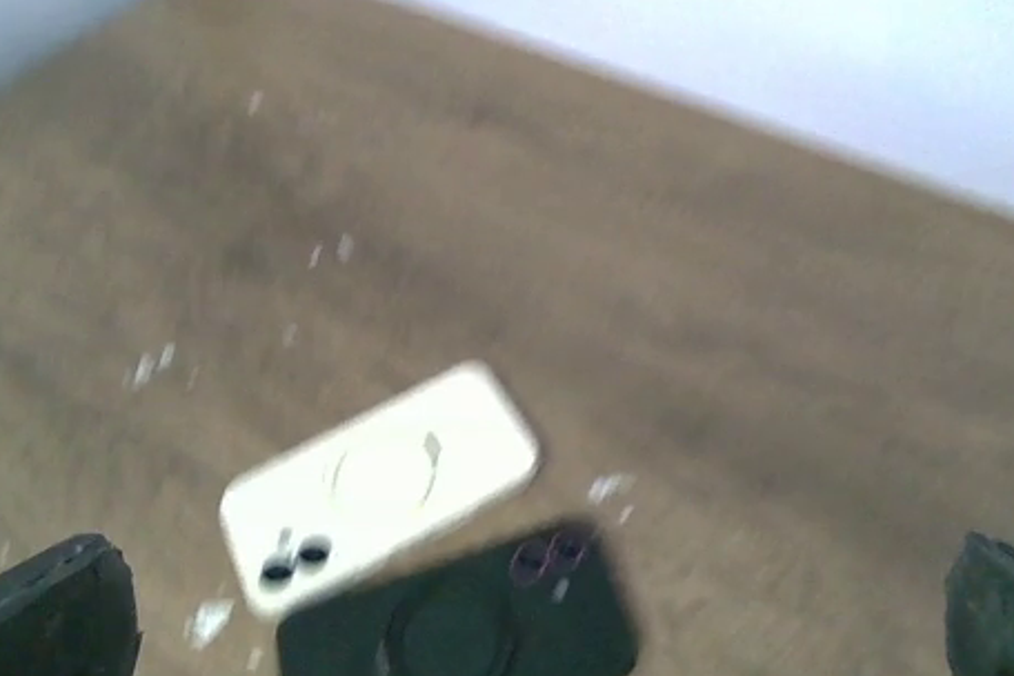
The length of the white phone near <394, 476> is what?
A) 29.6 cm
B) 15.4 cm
B
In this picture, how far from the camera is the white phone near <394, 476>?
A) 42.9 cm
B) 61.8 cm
A
